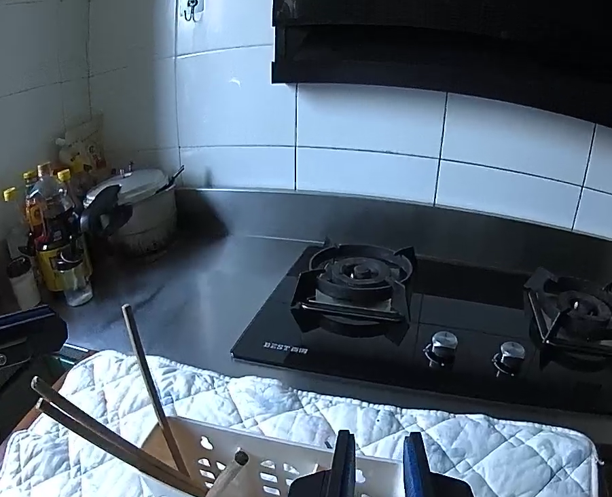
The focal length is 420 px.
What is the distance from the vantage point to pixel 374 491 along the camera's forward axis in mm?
266

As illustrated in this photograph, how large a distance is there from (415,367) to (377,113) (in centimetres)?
56.2

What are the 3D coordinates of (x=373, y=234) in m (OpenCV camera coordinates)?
(0.156, -0.033, 0.964)

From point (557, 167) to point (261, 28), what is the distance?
728 millimetres

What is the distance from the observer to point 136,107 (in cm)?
105.8

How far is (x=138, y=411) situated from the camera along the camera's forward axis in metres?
0.489

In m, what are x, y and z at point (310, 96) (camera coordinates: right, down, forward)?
(-0.001, -0.349, 0.915)

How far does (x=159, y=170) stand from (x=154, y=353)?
54.2cm

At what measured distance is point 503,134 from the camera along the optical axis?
80.5cm

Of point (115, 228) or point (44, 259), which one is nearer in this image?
point (44, 259)

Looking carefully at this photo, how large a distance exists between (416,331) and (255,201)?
1.761ft

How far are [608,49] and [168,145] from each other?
1.046 meters

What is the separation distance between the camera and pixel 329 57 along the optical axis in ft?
2.649

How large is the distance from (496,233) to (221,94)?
0.726m

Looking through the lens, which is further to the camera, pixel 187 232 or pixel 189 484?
pixel 187 232

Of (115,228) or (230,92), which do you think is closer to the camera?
(115,228)

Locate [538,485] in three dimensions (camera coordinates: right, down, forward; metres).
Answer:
(0.249, 0.249, 0.346)

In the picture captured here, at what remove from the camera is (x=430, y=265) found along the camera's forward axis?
89.1 centimetres

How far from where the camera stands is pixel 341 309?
27.83 inches

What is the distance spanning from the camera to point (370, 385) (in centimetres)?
55.6

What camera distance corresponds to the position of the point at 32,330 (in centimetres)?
16.6

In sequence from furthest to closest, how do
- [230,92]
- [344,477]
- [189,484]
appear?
[230,92]
[189,484]
[344,477]

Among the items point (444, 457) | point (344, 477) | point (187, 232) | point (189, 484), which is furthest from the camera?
point (187, 232)
